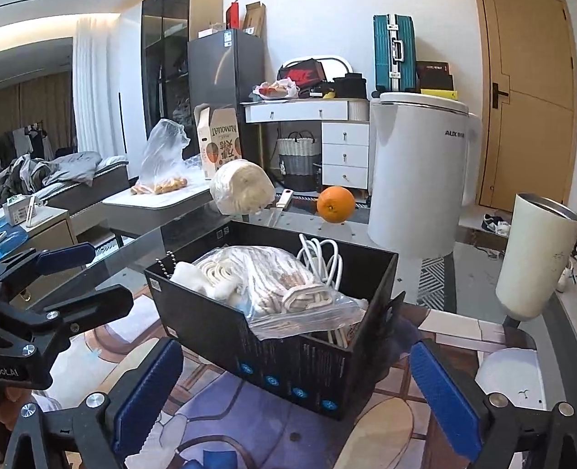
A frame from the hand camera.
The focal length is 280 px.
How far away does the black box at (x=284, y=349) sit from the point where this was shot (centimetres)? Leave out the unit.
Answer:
14.9
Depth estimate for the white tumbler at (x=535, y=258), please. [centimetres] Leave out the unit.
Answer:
19.3
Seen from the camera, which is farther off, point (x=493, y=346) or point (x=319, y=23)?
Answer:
point (x=319, y=23)
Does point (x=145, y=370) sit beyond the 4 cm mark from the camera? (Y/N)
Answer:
Y
